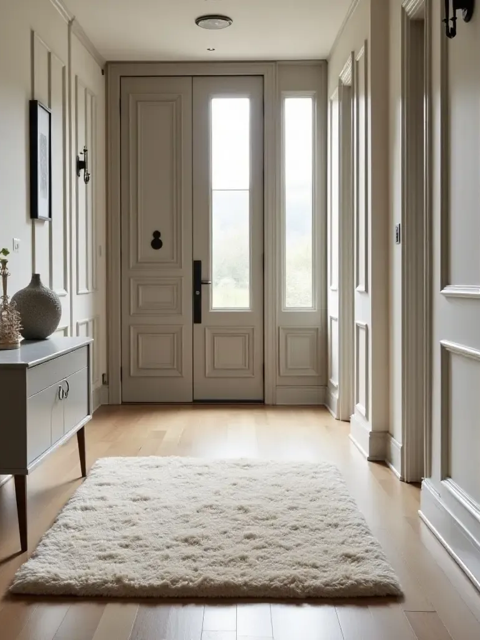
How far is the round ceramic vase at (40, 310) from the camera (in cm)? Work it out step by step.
Opposite edges: (36, 273), (37, 340)
Physical size ≈ 30.7 cm
Size in pixels = √((37 − 36)² + (340 − 273)²) = 67 px
Focal length ≈ 730 px
Distance from the camera = focal length × physical size ÷ size in pixels = 730 × 30.7 ÷ 67 = 334.5 cm
